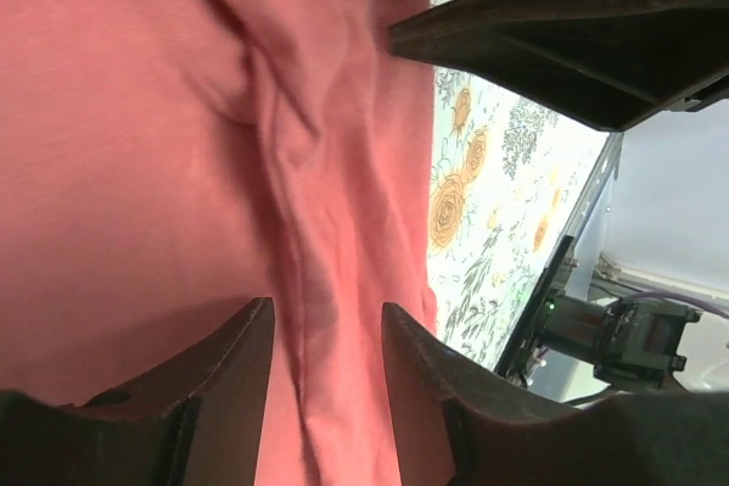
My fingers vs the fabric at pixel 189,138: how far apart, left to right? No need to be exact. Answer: left: 4 centimeters
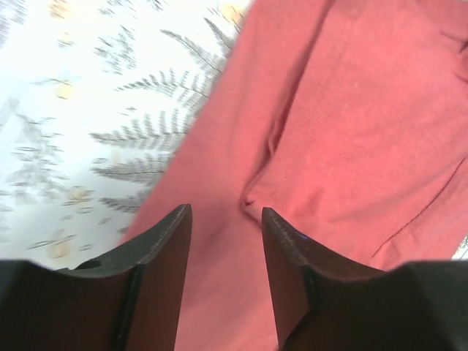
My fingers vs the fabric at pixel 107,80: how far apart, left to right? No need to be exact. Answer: left: 7 centimeters
